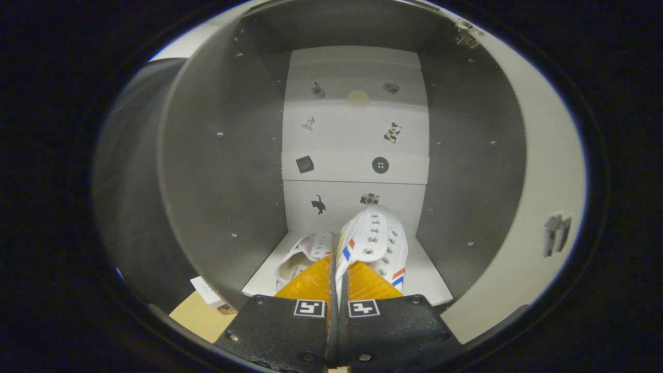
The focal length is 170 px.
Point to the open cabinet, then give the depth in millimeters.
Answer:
(217, 155), 187 millimeters

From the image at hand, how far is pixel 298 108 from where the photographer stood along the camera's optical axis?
0.383 meters

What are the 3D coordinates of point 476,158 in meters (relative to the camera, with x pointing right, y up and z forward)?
(0.239, 0.059, 0.204)

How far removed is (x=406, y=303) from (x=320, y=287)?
58mm

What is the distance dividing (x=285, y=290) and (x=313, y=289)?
0.018 meters

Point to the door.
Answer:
[544,207]

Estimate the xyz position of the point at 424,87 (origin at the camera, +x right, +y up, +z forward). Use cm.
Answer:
(25.6, 33.6, 33.9)

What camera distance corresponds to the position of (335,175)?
0.415m

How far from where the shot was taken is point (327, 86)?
0.364 m

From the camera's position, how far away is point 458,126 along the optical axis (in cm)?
24.3

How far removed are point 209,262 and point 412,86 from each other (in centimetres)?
62.0

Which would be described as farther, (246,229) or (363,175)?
(363,175)

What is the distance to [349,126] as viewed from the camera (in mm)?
387

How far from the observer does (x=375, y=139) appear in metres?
0.389

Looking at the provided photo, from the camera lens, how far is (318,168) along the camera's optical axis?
0.415 m

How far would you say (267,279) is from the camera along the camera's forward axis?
0.251 metres

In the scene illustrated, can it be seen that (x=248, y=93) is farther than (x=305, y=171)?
No

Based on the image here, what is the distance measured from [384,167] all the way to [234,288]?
0.439 metres
